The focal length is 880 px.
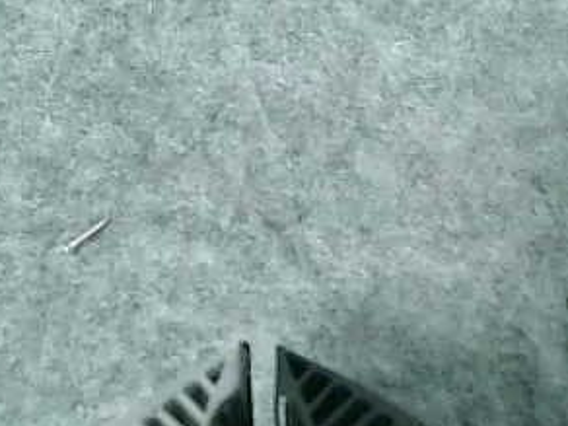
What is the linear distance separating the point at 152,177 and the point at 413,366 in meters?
0.05

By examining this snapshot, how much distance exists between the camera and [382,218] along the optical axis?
14.4 cm

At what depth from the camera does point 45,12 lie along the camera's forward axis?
15.3 cm

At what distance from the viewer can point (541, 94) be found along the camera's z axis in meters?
0.15

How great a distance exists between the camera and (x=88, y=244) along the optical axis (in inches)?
5.69

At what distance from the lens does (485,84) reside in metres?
0.15

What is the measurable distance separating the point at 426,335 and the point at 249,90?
0.163ft

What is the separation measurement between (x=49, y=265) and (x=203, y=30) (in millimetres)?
46

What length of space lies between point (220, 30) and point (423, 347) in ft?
0.20

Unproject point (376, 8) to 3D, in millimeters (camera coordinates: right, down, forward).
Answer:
(16, -35, 150)

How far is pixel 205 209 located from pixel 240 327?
0.066 ft

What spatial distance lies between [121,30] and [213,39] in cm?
1.6

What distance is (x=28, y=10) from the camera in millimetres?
153

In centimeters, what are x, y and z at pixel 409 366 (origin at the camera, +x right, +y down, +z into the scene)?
(2.0, 2.5, 14.2)

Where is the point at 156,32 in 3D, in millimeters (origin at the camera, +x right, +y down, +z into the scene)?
(-21, -31, 150)

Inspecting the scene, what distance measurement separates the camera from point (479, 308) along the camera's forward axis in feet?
0.47

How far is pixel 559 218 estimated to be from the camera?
0.469ft

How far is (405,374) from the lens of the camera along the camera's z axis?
141 mm
